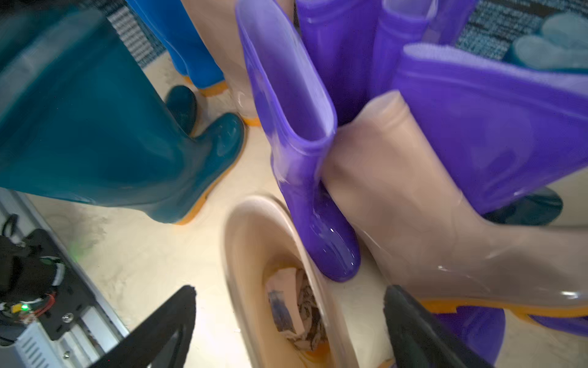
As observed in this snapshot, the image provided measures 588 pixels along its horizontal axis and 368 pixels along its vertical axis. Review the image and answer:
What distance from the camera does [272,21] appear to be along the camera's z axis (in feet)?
0.60

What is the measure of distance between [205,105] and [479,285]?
23.06 inches

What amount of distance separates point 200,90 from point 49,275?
1.416 feet

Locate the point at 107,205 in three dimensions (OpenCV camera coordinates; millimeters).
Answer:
(-228, 27, 257)

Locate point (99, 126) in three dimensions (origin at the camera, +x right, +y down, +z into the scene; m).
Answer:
(-0.196, -0.053, 0.211)

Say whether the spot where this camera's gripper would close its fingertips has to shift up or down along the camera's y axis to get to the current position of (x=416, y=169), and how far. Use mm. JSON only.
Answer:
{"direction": "up", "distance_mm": 62}

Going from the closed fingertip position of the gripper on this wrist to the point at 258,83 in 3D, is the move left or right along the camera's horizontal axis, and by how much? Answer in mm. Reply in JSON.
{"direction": "left", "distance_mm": 29}

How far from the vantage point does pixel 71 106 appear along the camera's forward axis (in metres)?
0.19

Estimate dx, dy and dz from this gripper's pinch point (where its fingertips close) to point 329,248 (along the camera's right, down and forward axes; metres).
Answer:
(0.060, 0.045, 0.225)

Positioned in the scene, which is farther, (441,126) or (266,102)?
(441,126)

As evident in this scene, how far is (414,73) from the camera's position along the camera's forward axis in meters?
0.18

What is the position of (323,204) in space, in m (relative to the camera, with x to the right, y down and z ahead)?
(0.052, 0.033, 0.323)

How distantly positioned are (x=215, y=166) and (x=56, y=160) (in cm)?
22.8

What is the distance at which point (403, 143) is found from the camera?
0.19 m

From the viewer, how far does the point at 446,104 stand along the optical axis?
0.18 m

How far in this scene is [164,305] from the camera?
0.261 feet

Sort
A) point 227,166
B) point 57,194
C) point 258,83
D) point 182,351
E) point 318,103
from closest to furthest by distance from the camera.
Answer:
point 182,351
point 318,103
point 258,83
point 57,194
point 227,166

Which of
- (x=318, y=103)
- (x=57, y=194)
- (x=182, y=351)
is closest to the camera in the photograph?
(x=182, y=351)

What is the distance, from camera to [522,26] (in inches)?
14.01

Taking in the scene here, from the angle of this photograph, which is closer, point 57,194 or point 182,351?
point 182,351

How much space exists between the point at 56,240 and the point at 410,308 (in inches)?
23.48

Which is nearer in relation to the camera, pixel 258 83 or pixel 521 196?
pixel 258 83

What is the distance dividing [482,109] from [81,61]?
0.35 metres

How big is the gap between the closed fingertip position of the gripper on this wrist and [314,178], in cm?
12.2

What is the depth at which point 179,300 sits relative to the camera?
0.08 m

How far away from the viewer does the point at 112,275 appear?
1.211ft

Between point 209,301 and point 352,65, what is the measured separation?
15.65 inches
